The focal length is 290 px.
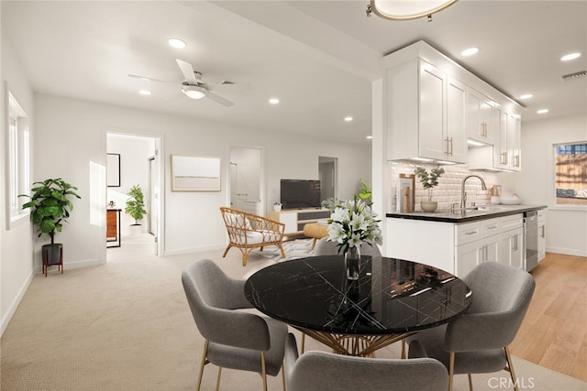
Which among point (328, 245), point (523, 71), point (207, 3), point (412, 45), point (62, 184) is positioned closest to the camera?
point (207, 3)

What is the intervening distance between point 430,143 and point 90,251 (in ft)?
16.7

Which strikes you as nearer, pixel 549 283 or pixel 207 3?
pixel 207 3

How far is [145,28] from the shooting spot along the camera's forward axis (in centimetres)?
252

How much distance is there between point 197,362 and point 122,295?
5.94 ft

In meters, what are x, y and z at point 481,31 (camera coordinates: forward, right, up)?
(2.58, 1.65, 1.45)

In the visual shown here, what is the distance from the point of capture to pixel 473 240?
2.86 metres

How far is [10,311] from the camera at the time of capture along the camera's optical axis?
108 inches

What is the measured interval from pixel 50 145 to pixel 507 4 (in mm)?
5669

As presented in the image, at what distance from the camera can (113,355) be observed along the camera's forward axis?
6.98 ft

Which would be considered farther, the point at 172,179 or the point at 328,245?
the point at 172,179

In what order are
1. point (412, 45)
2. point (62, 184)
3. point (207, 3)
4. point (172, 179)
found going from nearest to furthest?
point (207, 3)
point (412, 45)
point (62, 184)
point (172, 179)

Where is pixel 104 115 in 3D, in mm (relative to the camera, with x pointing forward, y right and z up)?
(4750, -3073, 1295)

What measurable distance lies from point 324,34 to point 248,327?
2334mm

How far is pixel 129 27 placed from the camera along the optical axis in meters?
2.50

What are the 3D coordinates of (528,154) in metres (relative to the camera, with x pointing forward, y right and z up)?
(5.86, 4.71, 0.83)

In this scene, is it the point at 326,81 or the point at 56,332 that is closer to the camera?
the point at 56,332

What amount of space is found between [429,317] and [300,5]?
89.2 inches

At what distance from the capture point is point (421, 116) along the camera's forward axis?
2838mm

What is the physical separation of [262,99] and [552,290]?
4527mm

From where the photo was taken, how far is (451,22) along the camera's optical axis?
2457mm

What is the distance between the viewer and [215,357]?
135 cm

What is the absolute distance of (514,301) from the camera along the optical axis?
4.22ft
